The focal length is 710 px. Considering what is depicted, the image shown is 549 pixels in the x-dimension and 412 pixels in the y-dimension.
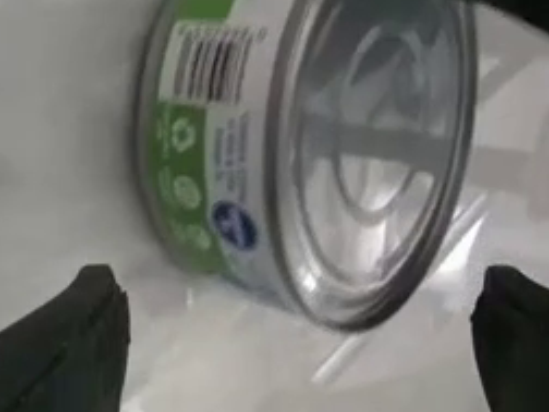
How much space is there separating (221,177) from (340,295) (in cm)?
3.2

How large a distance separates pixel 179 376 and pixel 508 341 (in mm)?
82

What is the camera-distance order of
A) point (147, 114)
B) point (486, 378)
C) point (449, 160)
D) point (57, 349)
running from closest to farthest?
point (57, 349) → point (486, 378) → point (147, 114) → point (449, 160)

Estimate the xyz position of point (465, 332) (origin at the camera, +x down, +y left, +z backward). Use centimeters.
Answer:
(5.5, -8.2, -31.3)

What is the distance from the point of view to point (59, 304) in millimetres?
90

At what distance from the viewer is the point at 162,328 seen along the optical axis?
0.147m

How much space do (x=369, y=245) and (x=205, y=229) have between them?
0.103 feet

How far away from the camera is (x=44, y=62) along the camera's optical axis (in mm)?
110

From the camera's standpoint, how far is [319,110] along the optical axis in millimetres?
115

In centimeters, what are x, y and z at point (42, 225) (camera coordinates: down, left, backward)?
(0.3, 3.9, -11.6)

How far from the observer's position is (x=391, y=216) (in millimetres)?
138

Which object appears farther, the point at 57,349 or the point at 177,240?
the point at 177,240

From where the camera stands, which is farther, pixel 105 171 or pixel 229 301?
pixel 229 301

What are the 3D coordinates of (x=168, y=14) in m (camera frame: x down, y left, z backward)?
(-0.035, 0.019, -0.125)

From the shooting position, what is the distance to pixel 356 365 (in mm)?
229

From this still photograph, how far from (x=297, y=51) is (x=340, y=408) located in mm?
147

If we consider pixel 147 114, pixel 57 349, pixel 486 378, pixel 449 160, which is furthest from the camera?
pixel 449 160

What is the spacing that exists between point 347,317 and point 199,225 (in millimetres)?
32

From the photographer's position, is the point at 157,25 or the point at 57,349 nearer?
the point at 57,349

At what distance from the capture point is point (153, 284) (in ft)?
0.466

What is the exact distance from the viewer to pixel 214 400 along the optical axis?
168mm

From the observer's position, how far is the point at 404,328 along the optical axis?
25.5 cm

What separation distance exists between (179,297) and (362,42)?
0.214 feet
